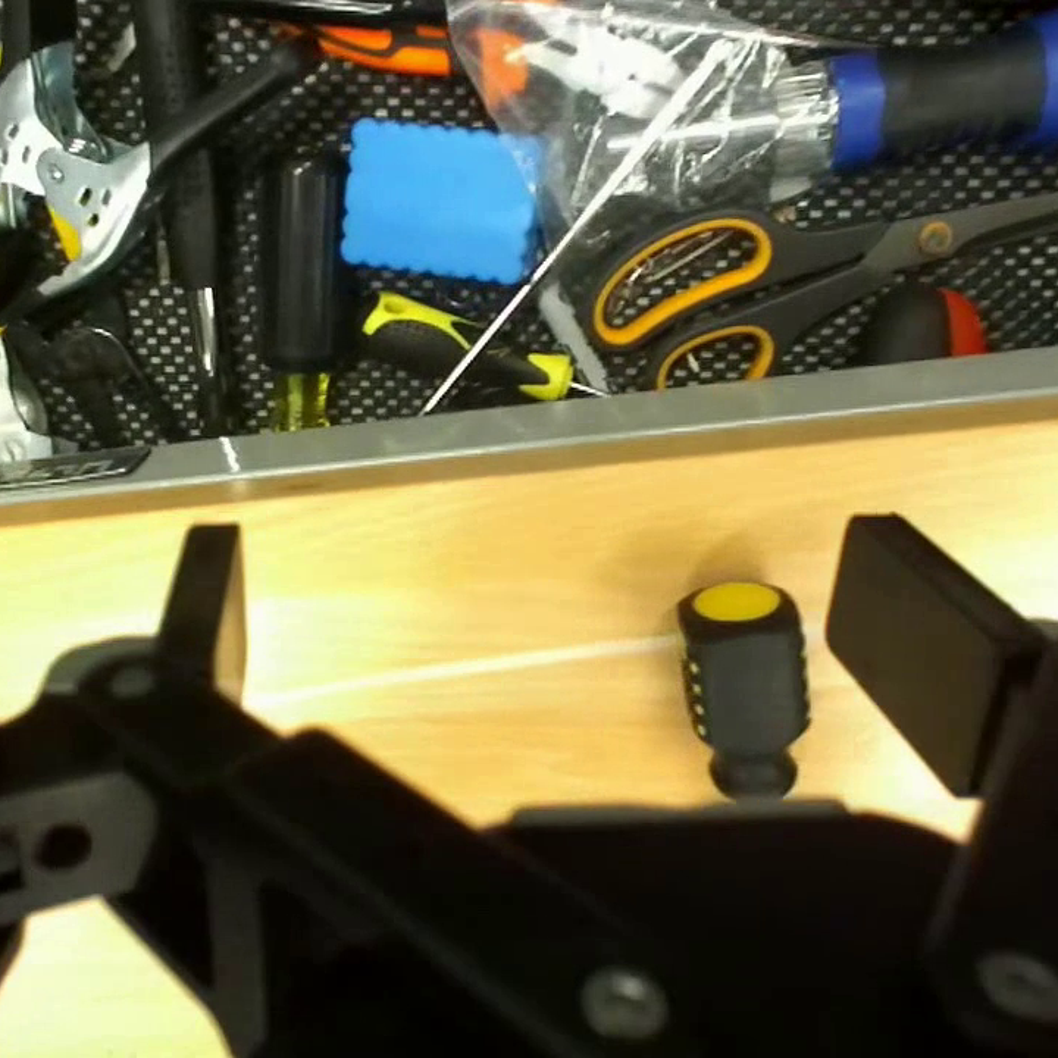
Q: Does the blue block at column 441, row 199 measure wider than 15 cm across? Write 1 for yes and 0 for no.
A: 0
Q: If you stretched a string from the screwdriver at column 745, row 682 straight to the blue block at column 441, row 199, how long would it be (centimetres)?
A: ~19.0 cm
